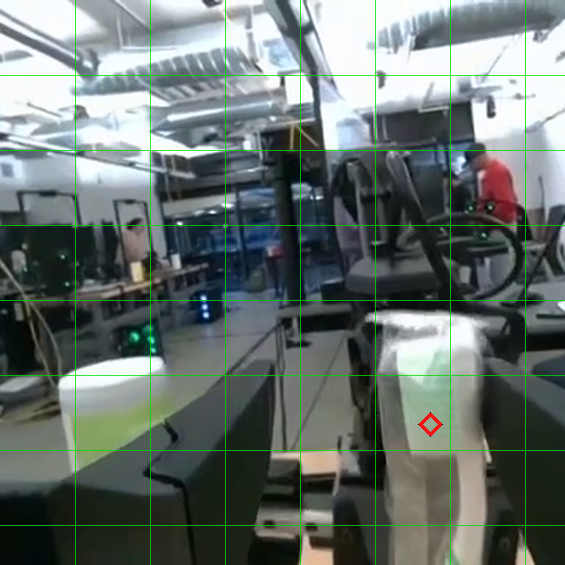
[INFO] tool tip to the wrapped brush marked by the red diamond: 17 mm
